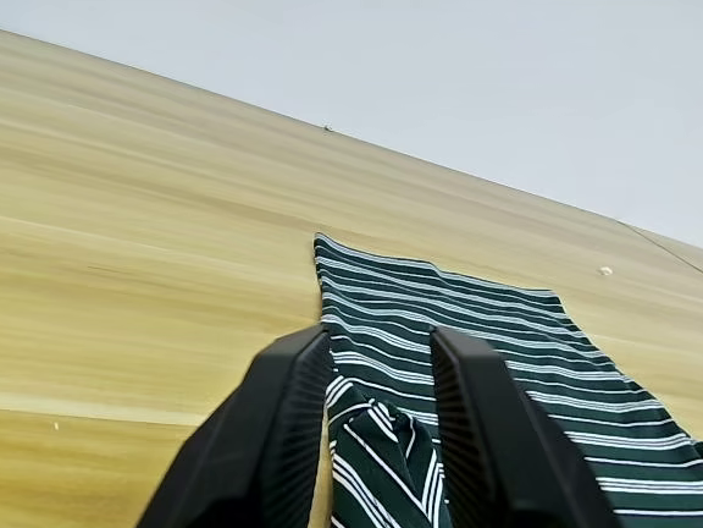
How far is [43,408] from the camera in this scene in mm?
166

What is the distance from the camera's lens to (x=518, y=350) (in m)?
0.32

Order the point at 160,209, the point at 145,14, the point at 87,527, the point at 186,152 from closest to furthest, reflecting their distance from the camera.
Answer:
the point at 87,527 < the point at 160,209 < the point at 186,152 < the point at 145,14

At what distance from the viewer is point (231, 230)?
0.34 m

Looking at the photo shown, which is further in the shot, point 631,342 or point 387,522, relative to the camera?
point 631,342

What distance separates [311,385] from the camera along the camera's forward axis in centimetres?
7.8

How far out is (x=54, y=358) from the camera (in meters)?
0.19

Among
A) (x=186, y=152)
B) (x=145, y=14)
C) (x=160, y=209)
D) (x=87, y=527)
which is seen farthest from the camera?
(x=145, y=14)

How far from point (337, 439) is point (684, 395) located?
375 millimetres

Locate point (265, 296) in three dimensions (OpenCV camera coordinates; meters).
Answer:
(-0.064, 0.025, 0.278)

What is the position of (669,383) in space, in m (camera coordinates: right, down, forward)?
(0.322, 0.120, 0.351)

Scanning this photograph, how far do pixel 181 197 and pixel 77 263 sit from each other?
5.12 inches

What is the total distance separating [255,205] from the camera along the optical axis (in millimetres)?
395

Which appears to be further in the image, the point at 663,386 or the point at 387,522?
the point at 663,386

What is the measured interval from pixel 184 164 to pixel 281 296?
0.762ft

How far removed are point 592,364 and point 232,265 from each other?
12.99 inches

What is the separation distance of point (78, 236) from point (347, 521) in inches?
10.20

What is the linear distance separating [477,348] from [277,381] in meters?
0.04

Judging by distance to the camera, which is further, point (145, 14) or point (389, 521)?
point (145, 14)

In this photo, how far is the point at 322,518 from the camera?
0.15 meters

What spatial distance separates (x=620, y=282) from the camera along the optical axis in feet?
1.81

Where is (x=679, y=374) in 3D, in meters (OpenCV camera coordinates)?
(0.351, 0.118, 0.371)

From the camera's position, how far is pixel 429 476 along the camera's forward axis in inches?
6.84
